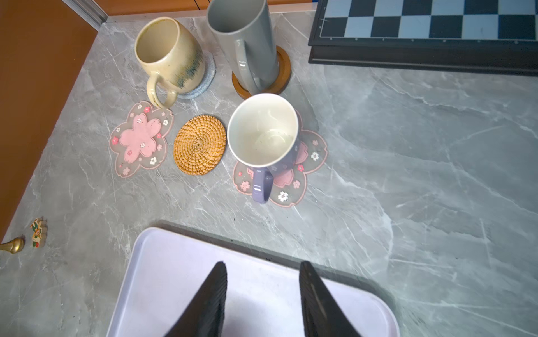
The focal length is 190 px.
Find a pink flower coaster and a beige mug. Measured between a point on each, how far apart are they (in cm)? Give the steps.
Pink flower coaster: at (137, 141), depth ≈ 38.3 cm
Beige mug: at (167, 57), depth ≈ 28.6 cm
Offset across the image ≈ 15.3 cm
Depth offset = 38.3 − 28.6 = 9.7 cm
Straight-line distance = √(offset across the image² + depth offset²) = √(15.3² + 9.7²) = 18.1 cm
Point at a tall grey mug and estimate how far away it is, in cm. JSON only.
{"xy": [238, 19], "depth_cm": 26.6}
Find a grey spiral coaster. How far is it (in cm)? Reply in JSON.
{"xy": [195, 93], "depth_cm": 37.1}
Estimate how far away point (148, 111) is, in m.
0.395
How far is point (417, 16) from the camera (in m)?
0.264
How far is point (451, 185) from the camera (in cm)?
23.7
